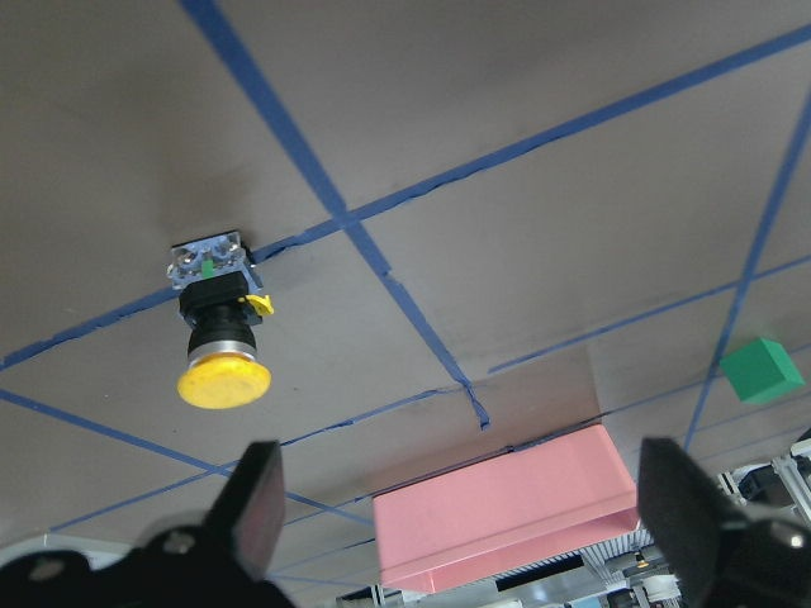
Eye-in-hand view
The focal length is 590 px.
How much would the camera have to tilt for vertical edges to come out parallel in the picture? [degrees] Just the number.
32
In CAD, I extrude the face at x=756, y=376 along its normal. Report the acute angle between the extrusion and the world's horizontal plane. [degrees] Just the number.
15
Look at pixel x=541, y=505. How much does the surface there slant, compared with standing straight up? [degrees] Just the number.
5
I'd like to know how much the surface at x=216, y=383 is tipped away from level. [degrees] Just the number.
5
